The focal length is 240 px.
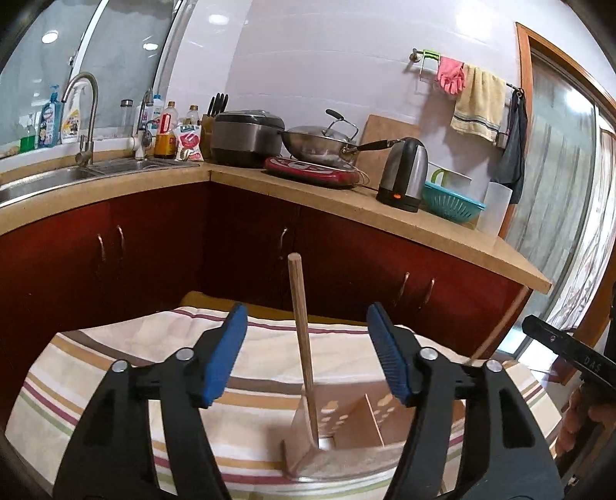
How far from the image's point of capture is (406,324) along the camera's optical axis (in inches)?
23.99

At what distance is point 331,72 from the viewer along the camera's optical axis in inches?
38.01

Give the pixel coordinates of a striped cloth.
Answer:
(69,378)

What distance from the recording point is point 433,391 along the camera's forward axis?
0.180 feet

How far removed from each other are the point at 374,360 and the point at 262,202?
1.715 feet

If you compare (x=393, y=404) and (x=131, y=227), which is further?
(x=131, y=227)

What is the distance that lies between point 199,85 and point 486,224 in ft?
5.277

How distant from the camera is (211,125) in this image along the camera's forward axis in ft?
2.964

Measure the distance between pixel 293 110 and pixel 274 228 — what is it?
2.575ft

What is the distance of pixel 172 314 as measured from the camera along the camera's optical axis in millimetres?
377

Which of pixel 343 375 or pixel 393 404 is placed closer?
pixel 393 404

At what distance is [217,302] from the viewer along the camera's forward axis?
45.1 cm

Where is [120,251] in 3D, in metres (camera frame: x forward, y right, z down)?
(0.482, -0.495, 0.008)

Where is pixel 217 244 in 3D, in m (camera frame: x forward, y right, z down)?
(0.812, -0.326, -0.015)

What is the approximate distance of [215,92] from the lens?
1156 millimetres

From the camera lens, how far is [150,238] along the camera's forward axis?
579mm

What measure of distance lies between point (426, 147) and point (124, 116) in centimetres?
145.2

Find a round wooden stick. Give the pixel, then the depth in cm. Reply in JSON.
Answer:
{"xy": [302, 335], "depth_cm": 12.4}

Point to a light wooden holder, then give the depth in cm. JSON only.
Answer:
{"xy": [347, 427], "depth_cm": 18.9}

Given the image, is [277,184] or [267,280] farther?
[267,280]
